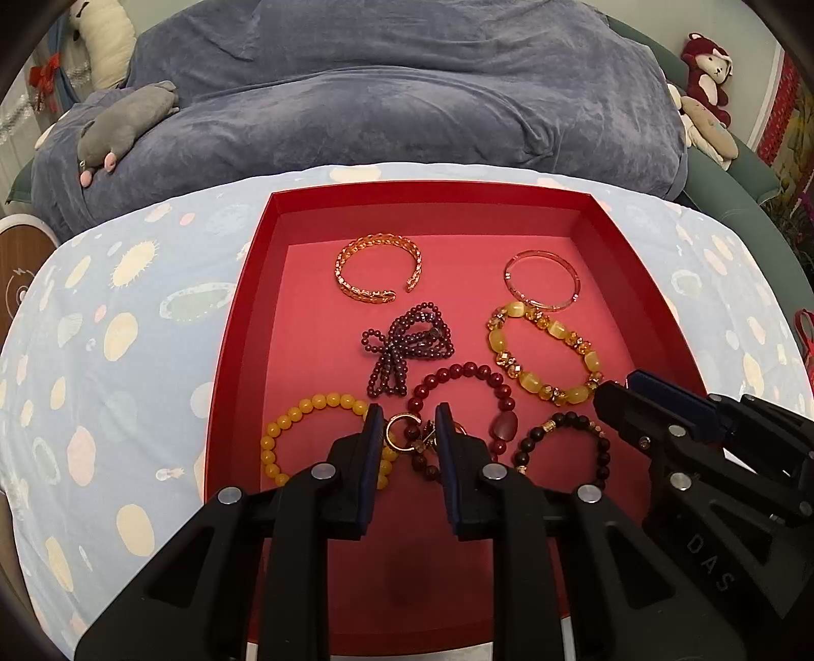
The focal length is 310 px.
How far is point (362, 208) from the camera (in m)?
0.202
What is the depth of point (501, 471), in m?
0.077
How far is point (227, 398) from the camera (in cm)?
11.6
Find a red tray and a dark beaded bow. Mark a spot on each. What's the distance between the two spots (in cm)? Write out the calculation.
Red tray: at (408, 588), depth ≈ 10.8 cm
Dark beaded bow: at (433, 342), depth ≈ 18.0 cm
Offset across the image ≈ 11.2 cm
Depth offset = 18.0 − 10.8 = 7.2 cm
Straight-line distance = √(offset across the image² + depth offset²) = √(11.2² + 7.2²) = 13.3 cm
